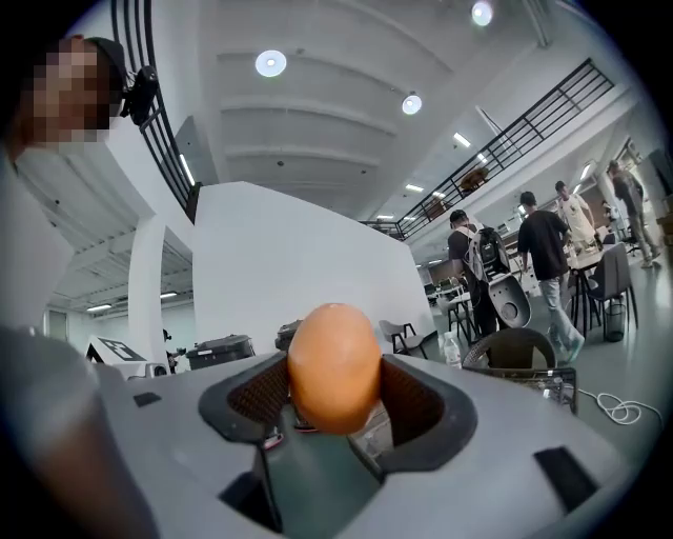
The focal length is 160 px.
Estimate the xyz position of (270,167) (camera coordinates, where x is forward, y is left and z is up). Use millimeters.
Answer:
(4394, 2120, 3451)

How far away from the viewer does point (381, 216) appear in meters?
8.022

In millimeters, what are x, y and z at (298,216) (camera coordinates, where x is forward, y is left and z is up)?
(2437, 610, 928)

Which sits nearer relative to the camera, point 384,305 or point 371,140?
point 384,305

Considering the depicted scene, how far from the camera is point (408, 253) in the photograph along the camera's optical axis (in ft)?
10.497

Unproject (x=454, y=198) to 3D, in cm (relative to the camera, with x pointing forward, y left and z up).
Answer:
(370.3, -343.5, 218.1)

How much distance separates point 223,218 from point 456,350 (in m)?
2.842

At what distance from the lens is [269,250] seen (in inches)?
83.35

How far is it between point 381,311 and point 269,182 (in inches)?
216.51

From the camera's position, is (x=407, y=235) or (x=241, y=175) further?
(x=407, y=235)

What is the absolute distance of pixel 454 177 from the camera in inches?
143.48

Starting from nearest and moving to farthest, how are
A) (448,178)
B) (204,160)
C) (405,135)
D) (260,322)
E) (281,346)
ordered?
(281,346)
(260,322)
(204,160)
(448,178)
(405,135)

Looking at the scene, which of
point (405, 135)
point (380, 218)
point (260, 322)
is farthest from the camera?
point (380, 218)

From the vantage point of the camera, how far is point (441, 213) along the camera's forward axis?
4159 millimetres

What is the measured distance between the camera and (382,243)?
2.962m

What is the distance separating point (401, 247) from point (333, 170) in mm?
4135

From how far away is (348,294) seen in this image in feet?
7.821

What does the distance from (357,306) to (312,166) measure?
5008 millimetres

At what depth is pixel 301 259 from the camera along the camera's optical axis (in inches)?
88.62

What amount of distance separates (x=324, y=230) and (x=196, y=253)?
6.375 ft

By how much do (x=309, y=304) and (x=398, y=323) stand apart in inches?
61.99

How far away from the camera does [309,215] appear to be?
8.273ft

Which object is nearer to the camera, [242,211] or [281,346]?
[281,346]
